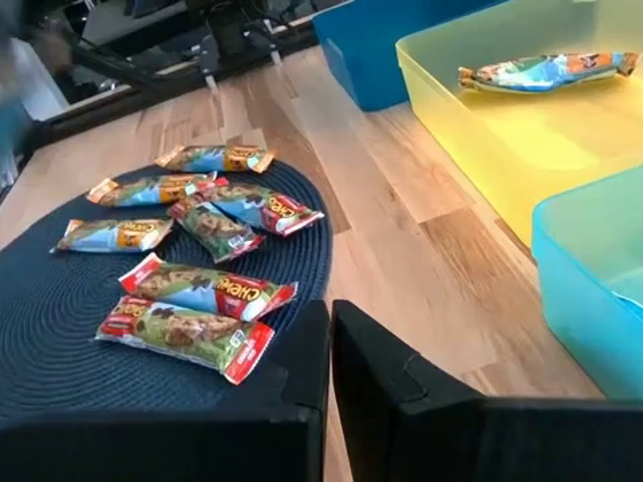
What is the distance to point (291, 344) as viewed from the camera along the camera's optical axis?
0.08 metres

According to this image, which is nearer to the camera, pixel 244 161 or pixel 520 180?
pixel 520 180

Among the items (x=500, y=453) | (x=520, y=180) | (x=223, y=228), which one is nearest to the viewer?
(x=500, y=453)

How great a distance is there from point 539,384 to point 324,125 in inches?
13.14

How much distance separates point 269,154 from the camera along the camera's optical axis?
1.403ft

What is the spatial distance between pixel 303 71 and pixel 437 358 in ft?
1.58

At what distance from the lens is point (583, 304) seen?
189 millimetres

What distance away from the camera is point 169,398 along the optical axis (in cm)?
24.6

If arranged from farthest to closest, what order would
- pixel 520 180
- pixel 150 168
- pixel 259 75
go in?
1. pixel 259 75
2. pixel 150 168
3. pixel 520 180

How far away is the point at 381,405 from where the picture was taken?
2.50 inches

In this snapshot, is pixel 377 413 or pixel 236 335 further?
pixel 236 335

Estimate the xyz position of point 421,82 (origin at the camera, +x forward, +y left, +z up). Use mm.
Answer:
(372, -83, 134)

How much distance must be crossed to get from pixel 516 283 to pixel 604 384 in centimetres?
7.2

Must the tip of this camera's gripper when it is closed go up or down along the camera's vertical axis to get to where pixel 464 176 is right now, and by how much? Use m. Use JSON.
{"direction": "up", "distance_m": 0.069}

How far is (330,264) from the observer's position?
306 millimetres

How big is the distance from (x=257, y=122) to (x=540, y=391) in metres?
0.41

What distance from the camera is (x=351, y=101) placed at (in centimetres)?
49.1

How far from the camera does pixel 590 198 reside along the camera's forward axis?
209 millimetres

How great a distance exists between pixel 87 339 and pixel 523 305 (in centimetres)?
28.7

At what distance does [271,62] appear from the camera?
668 millimetres

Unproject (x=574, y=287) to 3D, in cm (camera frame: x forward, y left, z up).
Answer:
(19.1, -10.6, -2.0)

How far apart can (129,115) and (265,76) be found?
23.4 centimetres

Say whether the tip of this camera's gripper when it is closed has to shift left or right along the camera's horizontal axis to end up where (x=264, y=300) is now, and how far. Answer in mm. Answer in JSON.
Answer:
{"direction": "left", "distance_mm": 37}

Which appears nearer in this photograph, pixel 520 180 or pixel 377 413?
pixel 377 413

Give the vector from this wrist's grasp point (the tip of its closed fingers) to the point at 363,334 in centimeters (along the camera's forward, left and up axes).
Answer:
(-2.7, -0.7, 0.1)

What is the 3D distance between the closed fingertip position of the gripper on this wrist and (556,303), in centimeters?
15.1

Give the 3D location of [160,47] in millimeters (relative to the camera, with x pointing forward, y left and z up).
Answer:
(978, 378, 453)
